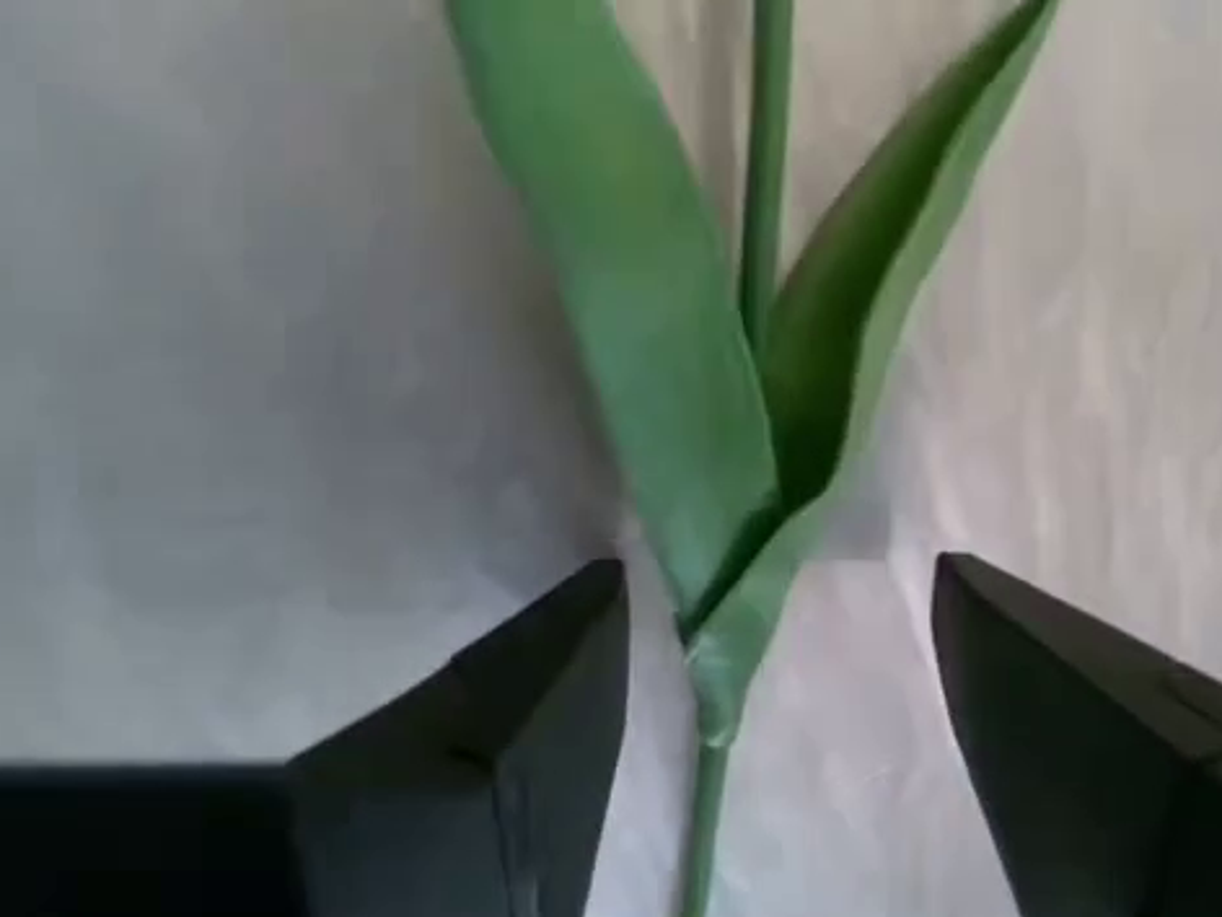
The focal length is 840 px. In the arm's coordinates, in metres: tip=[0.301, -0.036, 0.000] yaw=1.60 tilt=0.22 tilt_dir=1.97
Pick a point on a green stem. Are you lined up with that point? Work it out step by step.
Green stem: pixel (765, 185)
Spot straight below the gripper: (776, 604)
Error right in the picture: about -0.002 m
Error up in the picture: about 0.051 m
Picture right, in the arm's axes = (cos(yaw), sin(yaw)) = (cos(1.60), sin(1.60)) = (-0.029, 1.000)
Picture up, in the arm's axes = (-sin(yaw), cos(yaw)) = (-1.000, -0.029)
Move = error right * picture right + error up * picture up = -0.002 * (-0.029, 1.000) + 0.051 * (-1.000, -0.029) = (-0.051, -0.003) m
New position = tip + move = (0.301, -0.036) + (-0.051, -0.003) = (0.250, -0.039) m
Length of the move = sqrt((-0.051)^2 + (-0.003)^2) = 0.051 m
Lined up (within 0.02 m)? 0.051 >= 0.02, so no
